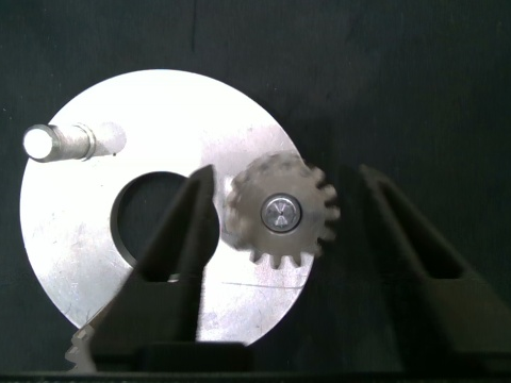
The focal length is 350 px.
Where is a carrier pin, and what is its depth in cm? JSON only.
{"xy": [281, 212], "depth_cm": 11.4}
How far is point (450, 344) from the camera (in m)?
0.06
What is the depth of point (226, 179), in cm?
15.3
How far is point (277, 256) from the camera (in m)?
0.12
